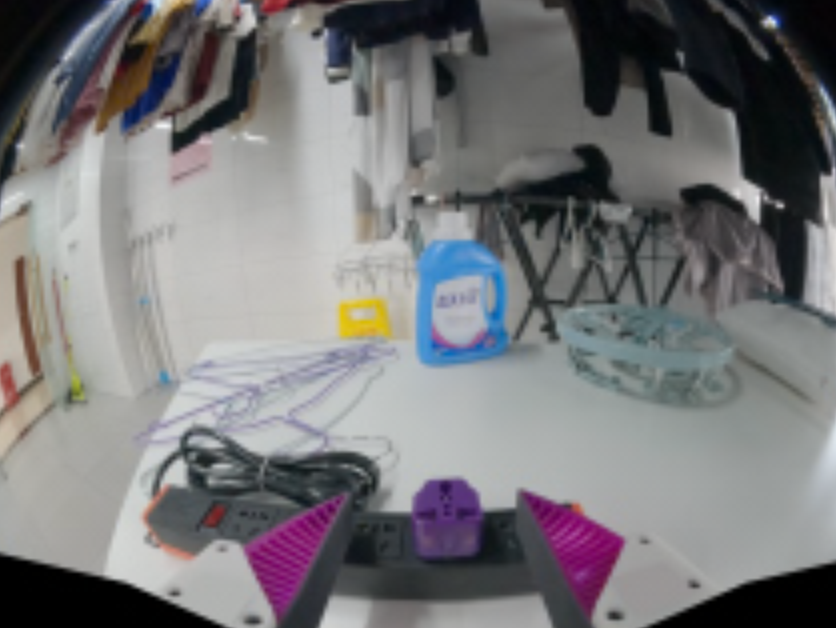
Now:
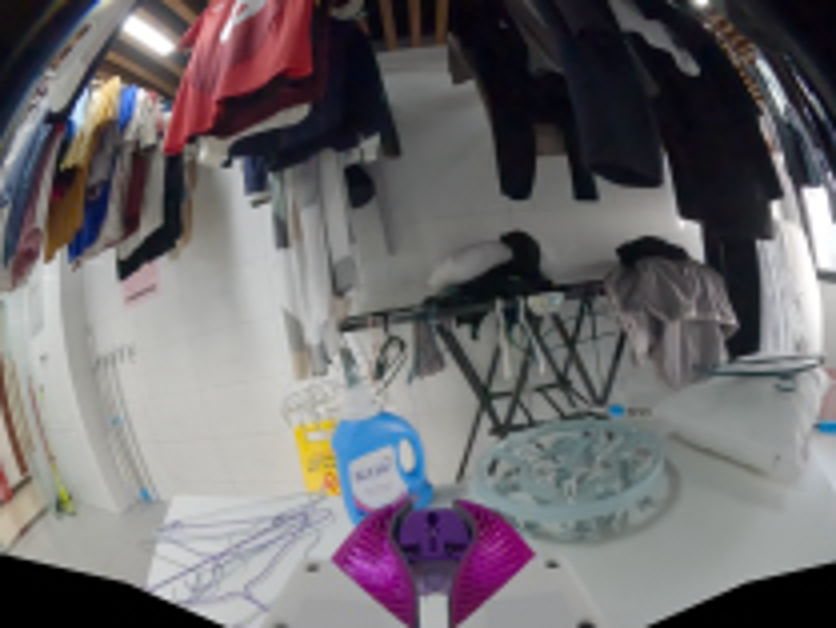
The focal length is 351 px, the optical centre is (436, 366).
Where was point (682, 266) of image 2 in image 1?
[741, 217]
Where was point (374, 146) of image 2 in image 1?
[464, 40]
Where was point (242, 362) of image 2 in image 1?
[290, 237]
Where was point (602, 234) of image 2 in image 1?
[665, 174]
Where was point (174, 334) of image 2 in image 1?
[221, 209]
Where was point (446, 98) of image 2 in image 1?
[533, 21]
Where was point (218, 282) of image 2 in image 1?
[276, 158]
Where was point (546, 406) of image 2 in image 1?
hidden
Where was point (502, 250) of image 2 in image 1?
[574, 160]
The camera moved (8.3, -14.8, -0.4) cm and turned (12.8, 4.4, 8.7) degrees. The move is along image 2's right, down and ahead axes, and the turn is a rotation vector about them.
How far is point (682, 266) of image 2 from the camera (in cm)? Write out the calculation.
In image 1: (741, 217)
Lens distortion: too large to triangulate
Depth ~ 104.2 cm
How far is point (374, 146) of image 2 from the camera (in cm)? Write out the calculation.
In image 1: (464, 40)
Lens distortion: too large to triangulate
Depth ~ 95.3 cm
